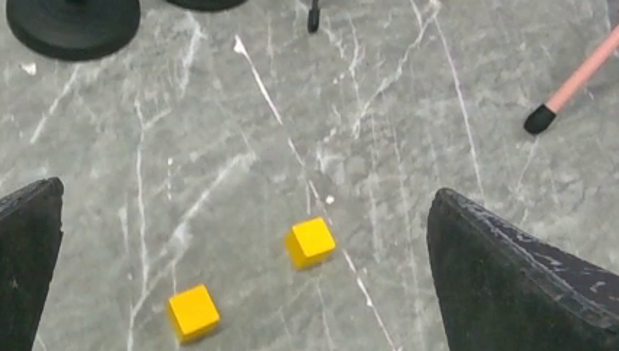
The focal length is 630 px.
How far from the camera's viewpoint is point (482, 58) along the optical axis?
0.64m

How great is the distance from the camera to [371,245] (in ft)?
1.61

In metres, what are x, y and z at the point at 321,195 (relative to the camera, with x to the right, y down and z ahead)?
(0.009, 0.015, 0.500)

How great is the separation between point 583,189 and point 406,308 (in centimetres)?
22.6

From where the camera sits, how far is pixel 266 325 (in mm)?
436

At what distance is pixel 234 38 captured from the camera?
556 millimetres

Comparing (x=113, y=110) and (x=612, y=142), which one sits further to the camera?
(x=612, y=142)

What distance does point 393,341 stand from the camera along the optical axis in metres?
0.46

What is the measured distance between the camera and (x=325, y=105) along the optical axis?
1.798 feet

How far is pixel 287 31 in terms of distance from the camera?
579 mm

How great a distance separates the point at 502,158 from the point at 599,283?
0.50m

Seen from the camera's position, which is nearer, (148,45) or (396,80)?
(148,45)

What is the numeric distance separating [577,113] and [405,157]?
212 millimetres

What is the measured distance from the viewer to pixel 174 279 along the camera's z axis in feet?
1.42

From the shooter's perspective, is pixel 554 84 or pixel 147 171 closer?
pixel 147 171

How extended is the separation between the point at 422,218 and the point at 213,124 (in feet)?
0.61

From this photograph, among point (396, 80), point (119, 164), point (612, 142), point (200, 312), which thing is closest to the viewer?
point (200, 312)

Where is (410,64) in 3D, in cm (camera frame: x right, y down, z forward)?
(9.7, -10.7, 60.3)

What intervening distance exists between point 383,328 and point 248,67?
244mm

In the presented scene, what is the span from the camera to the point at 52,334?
1.285ft

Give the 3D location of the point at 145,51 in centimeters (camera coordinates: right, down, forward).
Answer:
(-14.0, -10.6, 52.0)

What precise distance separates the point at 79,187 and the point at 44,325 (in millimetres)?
100

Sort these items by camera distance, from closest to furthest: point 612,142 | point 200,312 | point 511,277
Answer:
point 511,277 < point 200,312 < point 612,142
